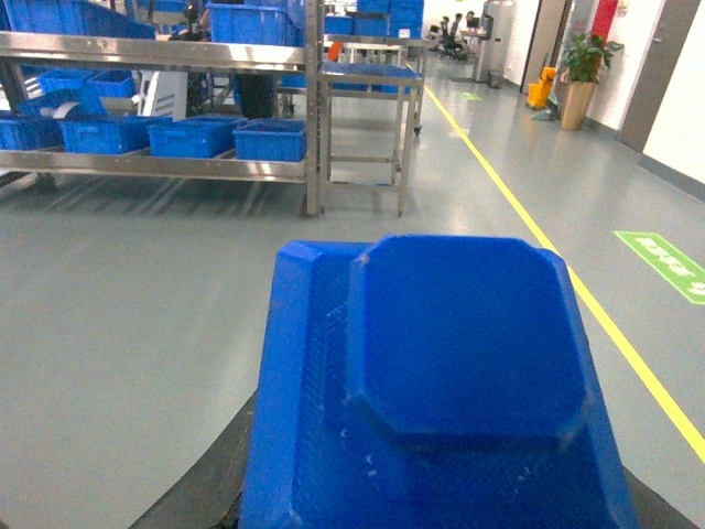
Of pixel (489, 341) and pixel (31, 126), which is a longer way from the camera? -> pixel (31, 126)
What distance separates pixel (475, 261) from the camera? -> approximately 6.6 cm
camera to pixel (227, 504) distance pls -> approximately 6.2 cm
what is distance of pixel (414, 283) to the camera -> approximately 6.4 cm
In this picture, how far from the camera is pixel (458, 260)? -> approximately 6.5 cm
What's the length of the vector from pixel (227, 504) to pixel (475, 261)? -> approximately 5.0 cm
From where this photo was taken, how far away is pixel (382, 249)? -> approximately 6.6 cm
